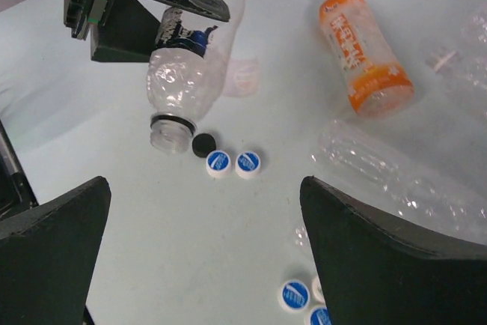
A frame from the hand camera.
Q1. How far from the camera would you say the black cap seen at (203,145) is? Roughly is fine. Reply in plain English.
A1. From the viewpoint of this photo, the black cap seen at (203,145) is 40 centimeters away.

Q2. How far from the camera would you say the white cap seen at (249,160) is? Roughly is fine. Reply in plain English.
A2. From the viewpoint of this photo, the white cap seen at (249,160) is 38 centimeters away.

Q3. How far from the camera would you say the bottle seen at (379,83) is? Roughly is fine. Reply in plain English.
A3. From the viewpoint of this photo, the bottle seen at (379,83) is 36 centimeters away.

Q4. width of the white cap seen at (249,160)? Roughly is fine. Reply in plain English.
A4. A gripper closing on the white cap seen at (249,160) needs an opening of about 3 centimeters.

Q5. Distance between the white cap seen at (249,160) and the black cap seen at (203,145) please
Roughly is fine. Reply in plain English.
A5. In the real scene, the white cap seen at (249,160) and the black cap seen at (203,145) are separated by 6 centimeters, point to point.

